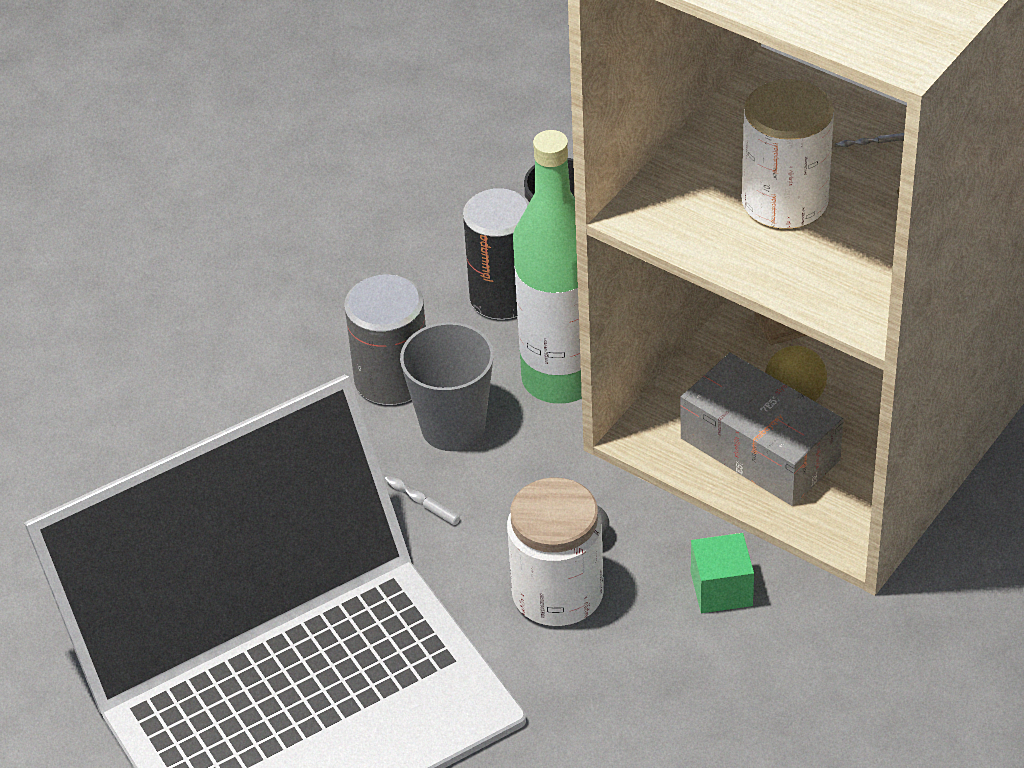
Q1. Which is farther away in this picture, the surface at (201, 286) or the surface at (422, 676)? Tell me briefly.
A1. The farther one is the surface at (201, 286).

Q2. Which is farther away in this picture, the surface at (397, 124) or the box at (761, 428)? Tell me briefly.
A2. The farther one is the surface at (397, 124).

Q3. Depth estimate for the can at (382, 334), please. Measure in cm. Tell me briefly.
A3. The camera is 245 cm from the can at (382, 334).

